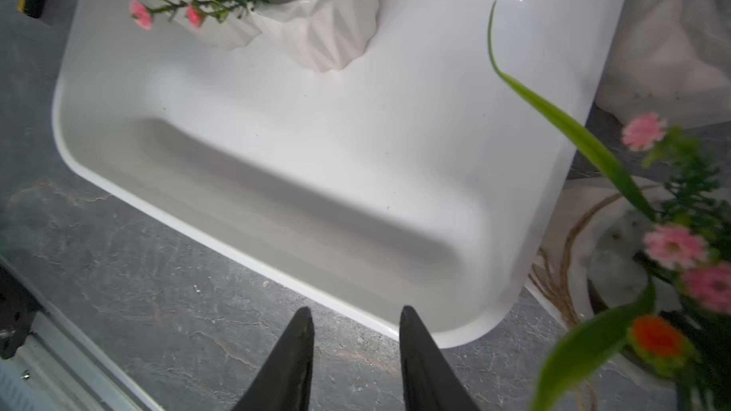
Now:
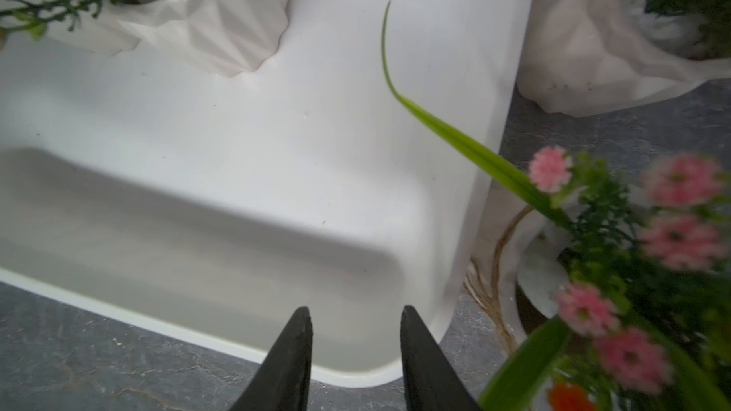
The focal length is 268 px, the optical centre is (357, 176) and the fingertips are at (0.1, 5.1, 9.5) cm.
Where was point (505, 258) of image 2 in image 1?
[579, 244]
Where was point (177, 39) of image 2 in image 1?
[296, 34]
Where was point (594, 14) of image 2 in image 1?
[687, 25]
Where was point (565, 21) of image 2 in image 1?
[654, 32]
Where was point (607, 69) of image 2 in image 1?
[699, 77]
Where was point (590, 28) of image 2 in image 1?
[682, 38]
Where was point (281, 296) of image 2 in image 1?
[349, 263]
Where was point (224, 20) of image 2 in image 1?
[334, 21]
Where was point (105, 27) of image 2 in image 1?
[233, 26]
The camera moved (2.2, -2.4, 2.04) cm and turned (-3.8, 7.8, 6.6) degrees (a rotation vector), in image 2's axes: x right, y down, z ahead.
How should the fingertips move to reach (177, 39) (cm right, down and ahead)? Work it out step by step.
Same point in image 1: (296, 34)
Lens distortion: small
Corrected for the turn = (296, 34) rotated by (3.8, -7.8, -6.6) degrees = (234, 14)
Disparity in x = 234 - 177 = 57 px
Pixels from centre = 234 - 357 = -123 px
Depth = (focal length * move right - pixels from centre * move ahead) / disparity = (268 * 2.2 - (-123) * 2.04) / 57 = (589.6 - (-250.92)) / 57 = 840.52 / 57 = 14.7 cm
Right of the camera: about -9.9 cm
Down from the camera: about -7.0 cm
From the fingertips = (right, down, depth) - fingertips = (-9.9, -7.0, 14.7) - (0.1, 5.1, 9.5) = (-10.0, -12.1, 5.2) cm
Would closing now pinch that exact spot? no
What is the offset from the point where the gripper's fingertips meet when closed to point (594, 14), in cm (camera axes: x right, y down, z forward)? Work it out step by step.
Same point in image 1: (687, 25)
Lens distortion: small
Corrected for the turn = (687, 25) rotated by (3.8, -7.8, -6.6) degrees = (601, -8)
Disparity in y = -8 - 14 = -22 px
Pixels from centre = -8 - 176 = -184 px
Depth = (focal length * move down - pixels from centre * move ahead) / disparity = (268 * (-2.4) - (-184) * 2.04) / (-22) = (-643.2 - (-375.36)) / (-22) = -267.84 / (-22) = 12.2 cm
Right of the camera: about 10.9 cm
Down from the camera: about -6.9 cm
From the fingertips = (right, down, depth) - fingertips = (10.9, -6.9, 12.2) - (0.1, 5.1, 9.5) = (10.8, -12.0, 2.7) cm
Would closing now pinch that exact spot? no
